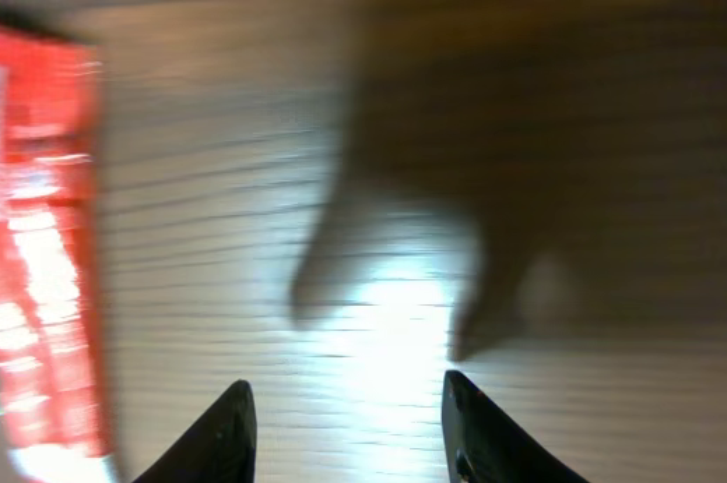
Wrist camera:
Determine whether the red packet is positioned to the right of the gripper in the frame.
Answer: Nope
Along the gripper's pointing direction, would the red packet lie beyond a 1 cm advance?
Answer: Yep
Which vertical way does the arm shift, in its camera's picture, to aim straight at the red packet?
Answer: up
